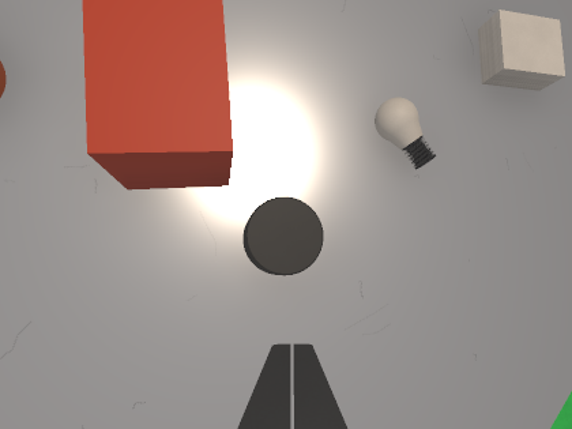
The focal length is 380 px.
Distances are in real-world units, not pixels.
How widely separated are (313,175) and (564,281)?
0.694 ft

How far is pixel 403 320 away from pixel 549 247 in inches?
5.31

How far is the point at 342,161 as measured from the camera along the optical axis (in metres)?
0.258

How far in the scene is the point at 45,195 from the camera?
223 mm

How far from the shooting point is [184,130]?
170mm

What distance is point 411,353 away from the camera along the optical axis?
24.7 cm

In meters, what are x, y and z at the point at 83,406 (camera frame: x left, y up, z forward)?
(0.110, -0.106, 0.210)

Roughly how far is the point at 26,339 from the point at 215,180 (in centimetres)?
13.4

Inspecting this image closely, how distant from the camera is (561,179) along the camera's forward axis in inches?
11.40

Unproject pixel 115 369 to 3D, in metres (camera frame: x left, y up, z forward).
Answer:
(0.096, -0.088, 0.216)

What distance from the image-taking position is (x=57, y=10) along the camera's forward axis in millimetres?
240

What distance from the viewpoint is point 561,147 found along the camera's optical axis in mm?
294

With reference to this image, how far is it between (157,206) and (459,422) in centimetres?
24.5

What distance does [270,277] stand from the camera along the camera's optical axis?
23.8cm
